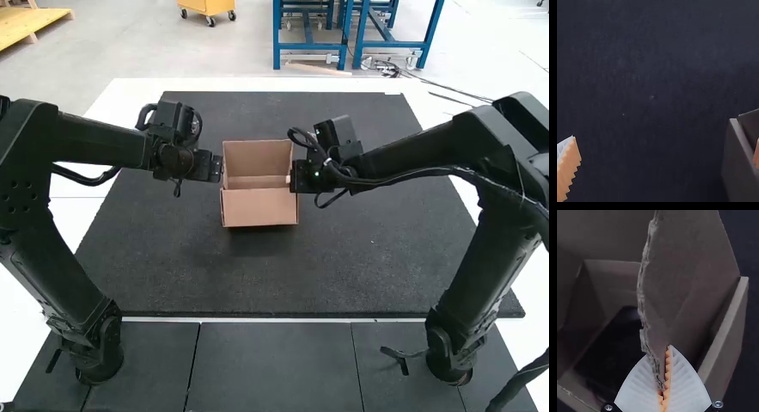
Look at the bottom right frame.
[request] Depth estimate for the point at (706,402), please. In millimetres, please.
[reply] Roughly 101 millimetres from the viewpoint.
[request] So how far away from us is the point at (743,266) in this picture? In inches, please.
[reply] 10.0 inches from the camera.
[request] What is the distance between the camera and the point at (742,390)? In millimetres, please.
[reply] Roughly 201 millimetres from the viewpoint.
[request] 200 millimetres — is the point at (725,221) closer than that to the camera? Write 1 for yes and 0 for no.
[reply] 0
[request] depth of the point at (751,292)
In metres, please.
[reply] The point at (751,292) sits about 0.238 metres away.
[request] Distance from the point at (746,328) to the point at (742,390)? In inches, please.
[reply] That's roughly 2.6 inches.
